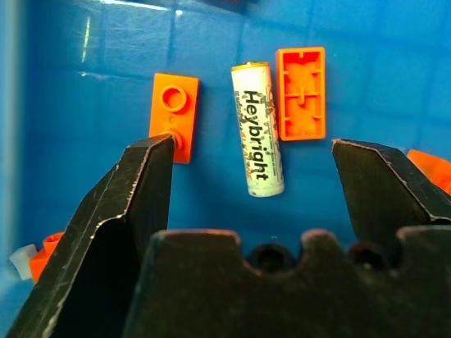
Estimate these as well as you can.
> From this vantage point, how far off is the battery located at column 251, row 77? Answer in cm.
11.5
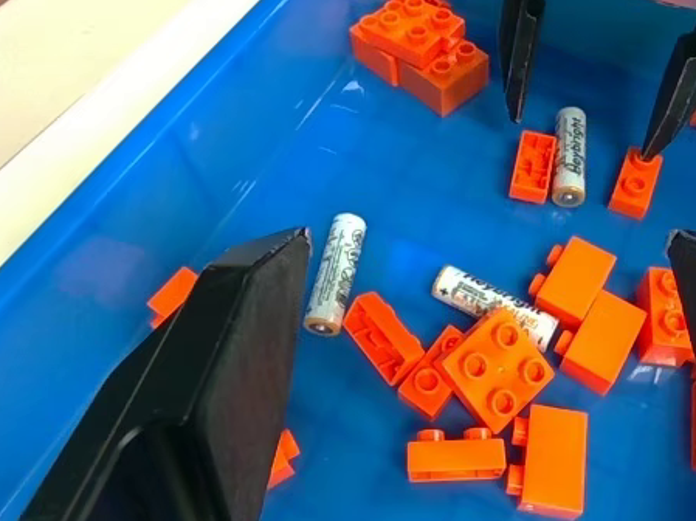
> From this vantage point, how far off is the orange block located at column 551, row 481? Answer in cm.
18.4
